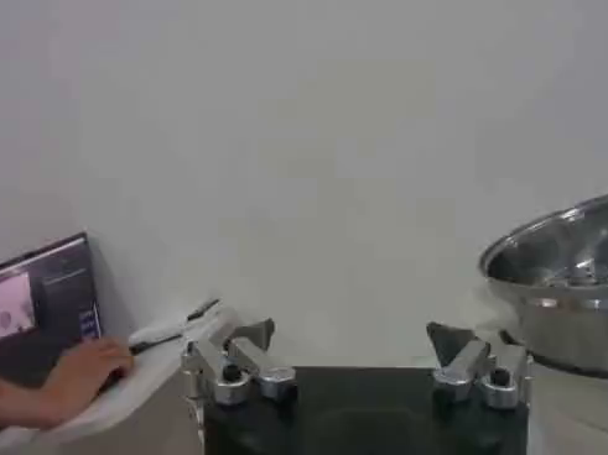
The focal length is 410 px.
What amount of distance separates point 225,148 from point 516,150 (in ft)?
1.699

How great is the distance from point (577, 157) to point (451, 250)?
0.819 ft

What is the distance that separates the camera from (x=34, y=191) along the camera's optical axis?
91.4 cm

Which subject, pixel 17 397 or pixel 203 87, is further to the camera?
pixel 203 87

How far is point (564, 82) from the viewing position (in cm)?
60.8

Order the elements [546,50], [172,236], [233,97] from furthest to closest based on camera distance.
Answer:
[172,236] > [233,97] > [546,50]

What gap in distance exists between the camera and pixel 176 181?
0.827m

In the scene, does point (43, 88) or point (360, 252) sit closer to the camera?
point (360, 252)

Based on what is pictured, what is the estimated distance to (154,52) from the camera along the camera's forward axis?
31.29 inches

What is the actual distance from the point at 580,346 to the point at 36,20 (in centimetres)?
105.3

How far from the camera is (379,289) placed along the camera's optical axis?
75.8 cm

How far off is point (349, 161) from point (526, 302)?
455mm

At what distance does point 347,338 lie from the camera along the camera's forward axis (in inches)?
31.21

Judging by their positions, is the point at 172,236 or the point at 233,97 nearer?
the point at 233,97

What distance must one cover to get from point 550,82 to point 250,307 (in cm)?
66.8

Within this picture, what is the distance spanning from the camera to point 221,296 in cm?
84.6

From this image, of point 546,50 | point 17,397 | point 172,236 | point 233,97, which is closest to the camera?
point 17,397

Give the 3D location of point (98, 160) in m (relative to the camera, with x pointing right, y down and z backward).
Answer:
(-0.418, -0.138, -0.865)

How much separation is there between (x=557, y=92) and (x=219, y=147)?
0.591m

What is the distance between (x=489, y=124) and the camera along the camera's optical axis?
652mm

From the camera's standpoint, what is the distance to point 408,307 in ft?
2.459

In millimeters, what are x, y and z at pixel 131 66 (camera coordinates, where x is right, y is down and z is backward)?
(-331, -312, -811)

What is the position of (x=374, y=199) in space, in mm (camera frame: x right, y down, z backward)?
(128, -50, -730)
